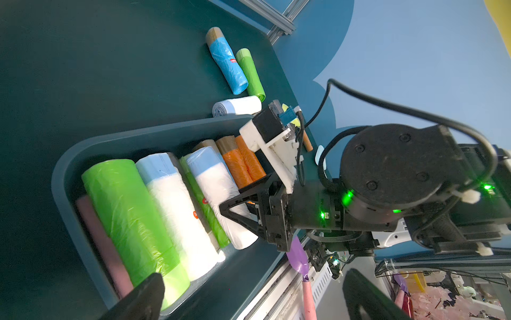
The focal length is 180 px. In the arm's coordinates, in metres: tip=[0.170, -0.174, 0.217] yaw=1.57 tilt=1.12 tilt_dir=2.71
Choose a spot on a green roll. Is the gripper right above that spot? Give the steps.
Green roll: at (130, 216)
Spot straight below the gripper: (172, 275)
Offset right in the picture ≈ -0.049 m
Offset up in the picture ≈ 0.046 m
Picture right, in the arm's axes = (cos(yaw), sin(yaw)) = (cos(1.57), sin(1.57)) = (0.001, 1.000)
Picture up, in the arm's axes = (-sin(yaw), cos(yaw)) = (-1.000, 0.001)
Move = offset right × picture right + offset up × picture up = -0.049 × (0.001, 1.000) + 0.046 × (-1.000, 0.001) = (-0.046, -0.049) m
New position = tip + move = (0.170, -0.174) + (-0.046, -0.049) = (0.124, -0.223) m
Distance to move = √((-0.046)² + (-0.049)²) = 0.067 m
Lined up (within 0.02 m)? 0.067 ≥ 0.02, so no
